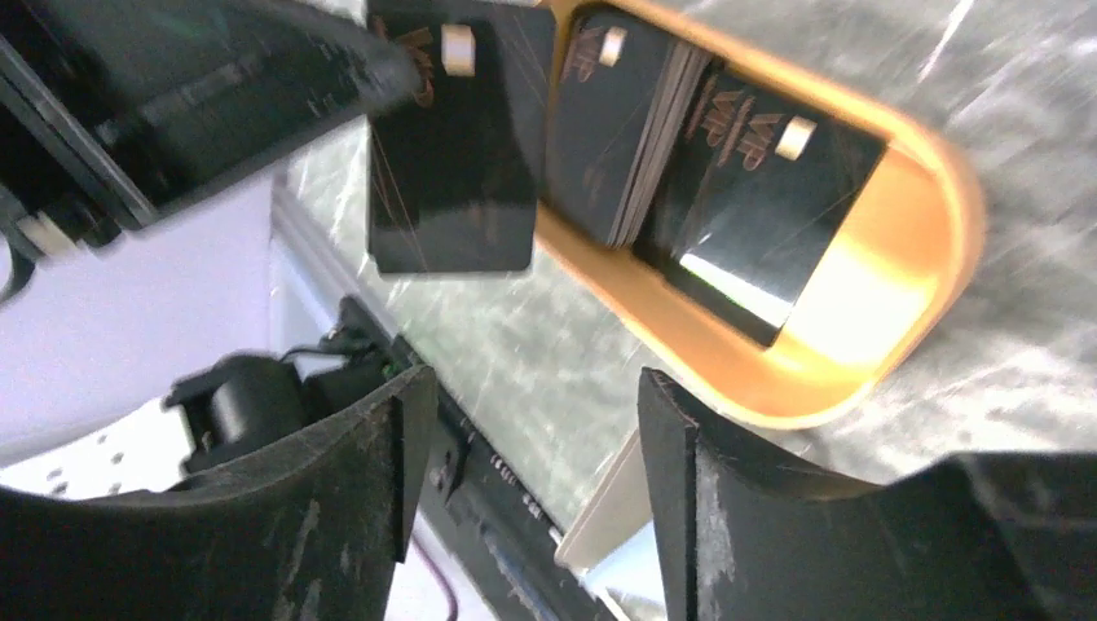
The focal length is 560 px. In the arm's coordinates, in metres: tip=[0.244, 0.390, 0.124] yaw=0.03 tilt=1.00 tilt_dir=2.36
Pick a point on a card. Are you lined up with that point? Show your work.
Card: pixel (458, 145)
Going straight down, the gripper lands at: (744, 315)
Gap right in the picture ≈ -0.045 m
Gap up in the picture ≈ 0.062 m
Picture right, in the arm's axes = (cos(yaw), sin(yaw)) = (cos(0.03), sin(0.03)) = (1.000, 0.030)
Picture up, in the arm's axes = (-sin(yaw), cos(yaw)) = (-0.030, 1.000)
Move = gap right * picture right + gap up * picture up = -0.045 * (1.000, 0.030) + 0.062 * (-0.030, 1.000) = (-0.047, 0.061) m
New position = tip + move = (0.244, 0.390) + (-0.047, 0.061) = (0.197, 0.451) m
Distance to move = sqrt((-0.047)^2 + 0.061^2) = 0.077 m
Lined up (within 0.02 m)? 0.077 >= 0.02, so no
